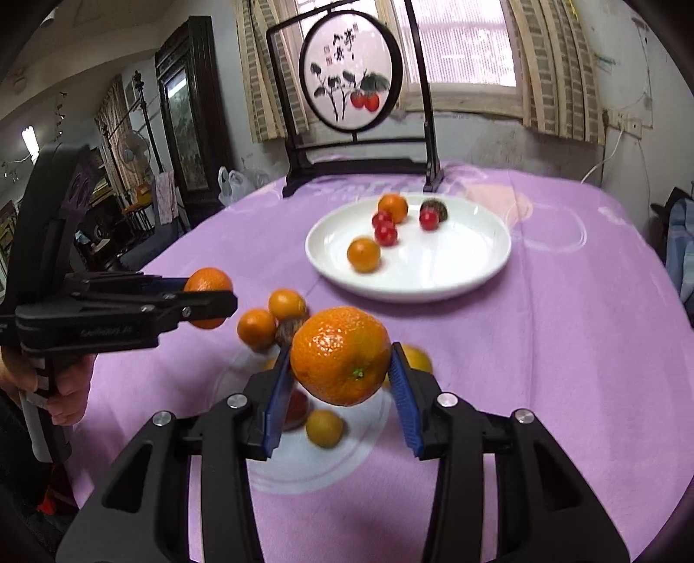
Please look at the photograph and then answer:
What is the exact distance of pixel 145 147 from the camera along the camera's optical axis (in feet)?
5.06

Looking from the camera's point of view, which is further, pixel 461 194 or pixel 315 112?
pixel 315 112

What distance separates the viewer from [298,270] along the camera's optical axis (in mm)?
335

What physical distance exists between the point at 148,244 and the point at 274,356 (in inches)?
79.26

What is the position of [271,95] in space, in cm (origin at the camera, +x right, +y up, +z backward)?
(-34.3, 89.3, -100.0)

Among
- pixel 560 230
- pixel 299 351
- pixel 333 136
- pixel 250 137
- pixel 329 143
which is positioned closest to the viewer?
pixel 299 351

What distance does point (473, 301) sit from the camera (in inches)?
9.55

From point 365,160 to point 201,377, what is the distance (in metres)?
0.52

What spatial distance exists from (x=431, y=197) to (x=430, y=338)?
0.845 ft

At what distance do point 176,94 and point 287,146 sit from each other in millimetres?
1420

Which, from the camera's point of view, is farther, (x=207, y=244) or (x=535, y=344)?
(x=207, y=244)

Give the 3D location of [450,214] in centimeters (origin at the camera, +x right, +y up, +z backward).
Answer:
(16.0, 10.3, -36.8)

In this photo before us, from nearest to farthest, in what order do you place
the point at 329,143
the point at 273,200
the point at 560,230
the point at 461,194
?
the point at 560,230
the point at 461,194
the point at 329,143
the point at 273,200

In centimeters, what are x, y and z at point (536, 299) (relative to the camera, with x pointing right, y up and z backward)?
(19.4, -1.6, -21.8)

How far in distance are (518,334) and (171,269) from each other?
0.51 m

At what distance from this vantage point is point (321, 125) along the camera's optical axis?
1138mm

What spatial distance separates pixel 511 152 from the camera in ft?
2.68

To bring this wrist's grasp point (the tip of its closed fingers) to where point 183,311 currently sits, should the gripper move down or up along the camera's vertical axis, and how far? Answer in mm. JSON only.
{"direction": "up", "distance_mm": 21}

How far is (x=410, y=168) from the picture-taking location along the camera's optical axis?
0.50 m

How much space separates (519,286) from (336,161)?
0.49 m

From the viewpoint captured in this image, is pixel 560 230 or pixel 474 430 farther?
pixel 560 230

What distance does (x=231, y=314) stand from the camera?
0.521 feet

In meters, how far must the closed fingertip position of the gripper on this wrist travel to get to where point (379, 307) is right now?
0.14

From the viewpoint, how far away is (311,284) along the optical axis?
12.06 inches

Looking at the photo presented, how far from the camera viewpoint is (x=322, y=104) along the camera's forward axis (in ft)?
1.70

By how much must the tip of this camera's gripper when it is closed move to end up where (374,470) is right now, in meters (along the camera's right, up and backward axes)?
(0.018, -0.084, -0.011)

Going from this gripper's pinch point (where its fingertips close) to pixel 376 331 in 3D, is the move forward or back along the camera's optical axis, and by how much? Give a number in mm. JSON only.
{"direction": "back", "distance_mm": 23}
